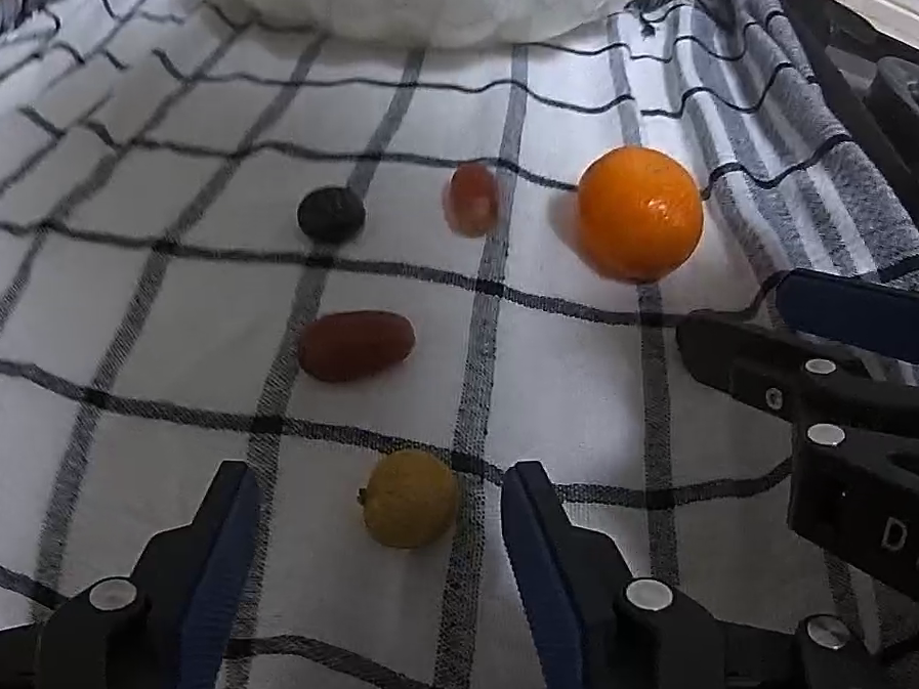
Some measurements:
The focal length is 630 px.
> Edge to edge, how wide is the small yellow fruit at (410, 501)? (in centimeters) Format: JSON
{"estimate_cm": 2.2}
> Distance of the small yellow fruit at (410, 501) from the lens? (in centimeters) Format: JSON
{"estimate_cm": 13.5}
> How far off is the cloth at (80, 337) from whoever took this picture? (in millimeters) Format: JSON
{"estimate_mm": 183}
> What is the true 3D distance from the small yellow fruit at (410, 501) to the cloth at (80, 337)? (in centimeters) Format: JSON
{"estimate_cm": 11.7}
